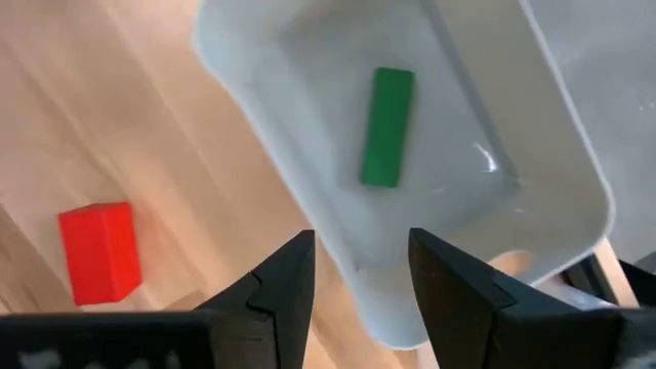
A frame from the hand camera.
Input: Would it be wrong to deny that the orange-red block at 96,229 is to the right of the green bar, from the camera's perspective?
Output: no
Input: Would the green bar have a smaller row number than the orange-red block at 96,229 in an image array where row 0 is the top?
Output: yes
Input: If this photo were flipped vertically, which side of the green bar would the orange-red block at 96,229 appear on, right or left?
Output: left
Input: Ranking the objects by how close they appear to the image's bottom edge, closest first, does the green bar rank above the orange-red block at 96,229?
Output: no
